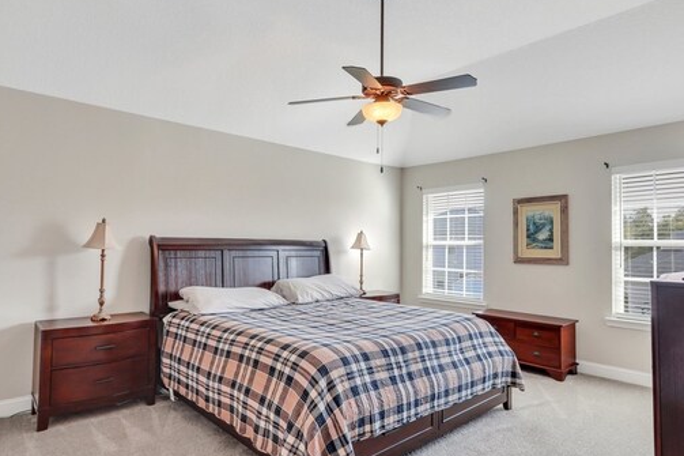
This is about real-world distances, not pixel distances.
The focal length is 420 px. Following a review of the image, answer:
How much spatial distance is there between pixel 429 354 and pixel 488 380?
0.69m

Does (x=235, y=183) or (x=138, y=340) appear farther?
(x=235, y=183)

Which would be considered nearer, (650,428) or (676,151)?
(650,428)

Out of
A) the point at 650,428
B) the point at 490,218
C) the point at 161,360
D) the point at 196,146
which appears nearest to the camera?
the point at 650,428

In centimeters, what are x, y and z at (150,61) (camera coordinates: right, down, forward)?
(-151, -130, 335)

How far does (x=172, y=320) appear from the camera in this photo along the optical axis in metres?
3.52

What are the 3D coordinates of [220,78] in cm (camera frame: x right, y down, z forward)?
(-106, -130, 371)

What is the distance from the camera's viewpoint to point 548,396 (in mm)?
3655

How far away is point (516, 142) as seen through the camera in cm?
493

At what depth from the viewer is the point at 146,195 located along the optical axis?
3.92 metres

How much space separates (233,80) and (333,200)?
7.02 ft

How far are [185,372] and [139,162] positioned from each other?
2.00m

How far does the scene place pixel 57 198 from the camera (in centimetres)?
344

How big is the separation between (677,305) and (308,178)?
13.9ft

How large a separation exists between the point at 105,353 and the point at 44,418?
0.56 meters

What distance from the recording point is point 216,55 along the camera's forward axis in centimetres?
340

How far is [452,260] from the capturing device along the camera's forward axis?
577cm

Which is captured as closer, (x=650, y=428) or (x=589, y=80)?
(x=650, y=428)

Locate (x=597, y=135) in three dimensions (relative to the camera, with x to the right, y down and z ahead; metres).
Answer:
(2.64, -0.95, 4.43)

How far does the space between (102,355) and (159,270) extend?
92 centimetres

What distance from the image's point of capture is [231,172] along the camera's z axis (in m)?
4.54

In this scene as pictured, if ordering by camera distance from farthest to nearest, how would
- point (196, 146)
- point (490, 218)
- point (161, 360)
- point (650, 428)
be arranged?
point (490, 218) → point (196, 146) → point (161, 360) → point (650, 428)

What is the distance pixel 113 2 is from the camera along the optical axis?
2748mm
